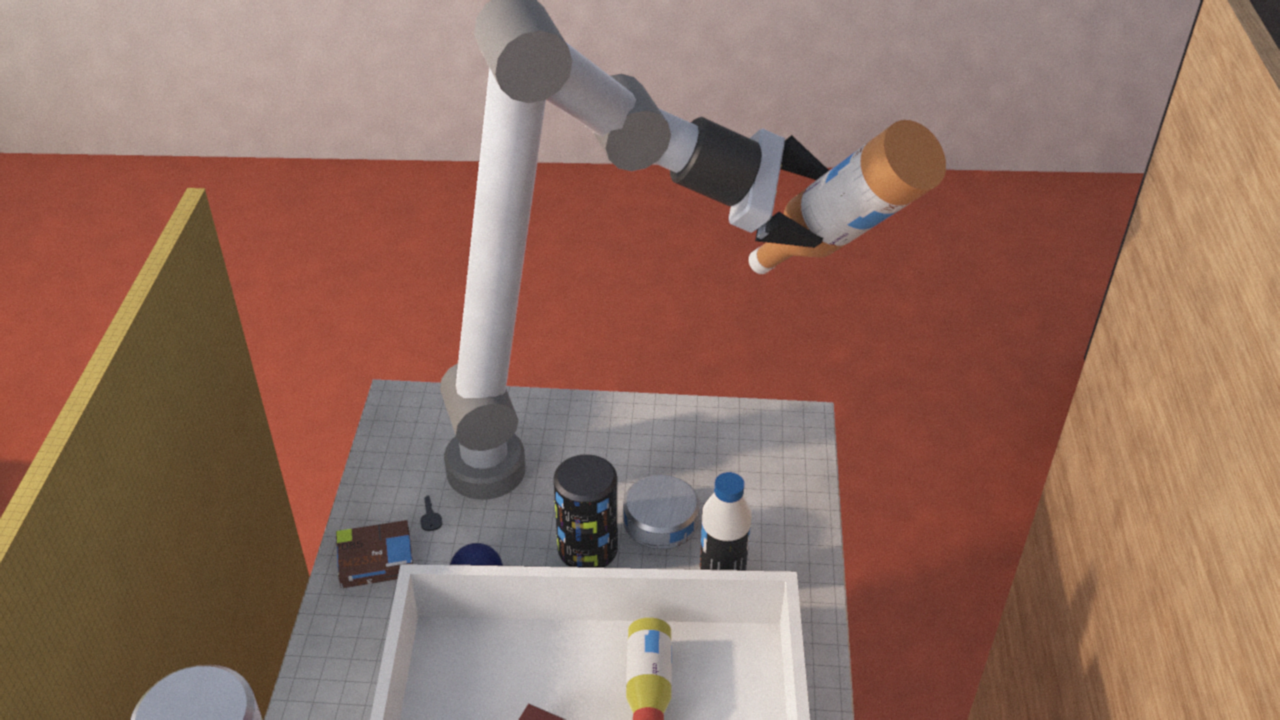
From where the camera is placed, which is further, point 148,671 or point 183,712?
point 148,671

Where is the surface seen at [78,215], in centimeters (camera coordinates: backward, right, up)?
(-344.3, -151.0, 38.9)

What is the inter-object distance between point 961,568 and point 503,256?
162.5cm

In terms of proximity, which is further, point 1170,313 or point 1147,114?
point 1147,114

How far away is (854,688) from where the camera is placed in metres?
2.38

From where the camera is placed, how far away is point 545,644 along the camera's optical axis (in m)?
1.31

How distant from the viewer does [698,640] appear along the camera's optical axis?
131.5cm

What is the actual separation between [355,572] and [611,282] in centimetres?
195.2

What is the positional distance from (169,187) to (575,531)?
261.1cm

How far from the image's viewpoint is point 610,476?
1.32 m

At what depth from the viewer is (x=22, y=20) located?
11.083 ft

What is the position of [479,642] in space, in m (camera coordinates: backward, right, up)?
(-1.312, -0.164, -0.289)

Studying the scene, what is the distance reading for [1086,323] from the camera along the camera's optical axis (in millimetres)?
3142

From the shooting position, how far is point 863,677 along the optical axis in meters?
2.39

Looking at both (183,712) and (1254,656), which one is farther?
(1254,656)

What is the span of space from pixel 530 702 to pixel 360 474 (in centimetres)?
37.3

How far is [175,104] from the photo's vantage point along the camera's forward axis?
3541 millimetres
